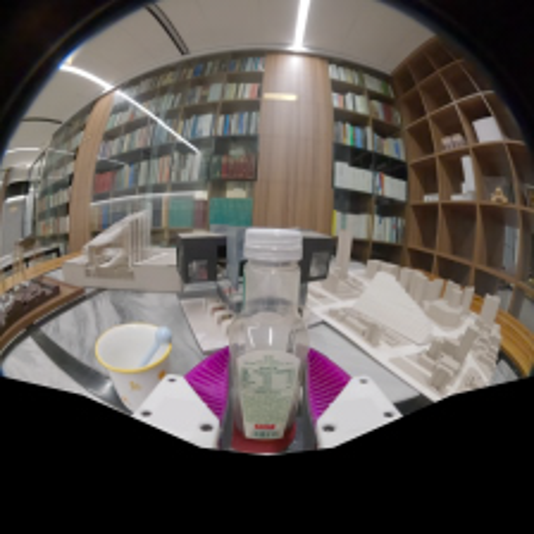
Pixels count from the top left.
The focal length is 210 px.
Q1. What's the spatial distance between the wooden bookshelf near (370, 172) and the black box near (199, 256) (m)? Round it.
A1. Roughly 2.10 m.

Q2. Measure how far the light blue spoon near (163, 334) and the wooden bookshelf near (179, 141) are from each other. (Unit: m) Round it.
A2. Roughly 2.30 m.

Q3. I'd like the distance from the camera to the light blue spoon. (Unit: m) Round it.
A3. Roughly 0.20 m.

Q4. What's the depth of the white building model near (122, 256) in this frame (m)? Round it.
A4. Roughly 0.56 m.

